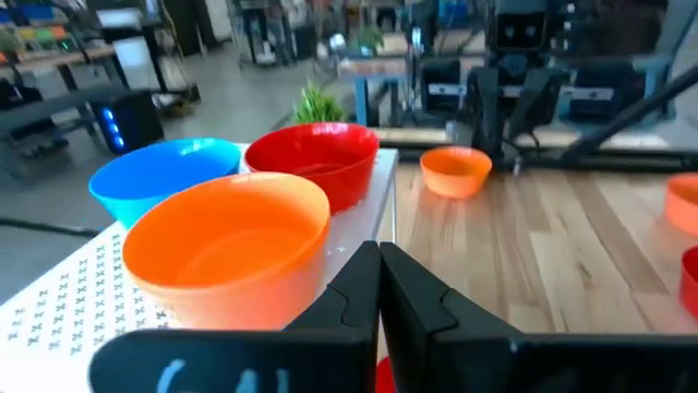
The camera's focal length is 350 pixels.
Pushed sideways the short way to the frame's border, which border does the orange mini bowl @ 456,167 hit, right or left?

Right

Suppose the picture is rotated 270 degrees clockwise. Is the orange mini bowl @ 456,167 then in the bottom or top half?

Top

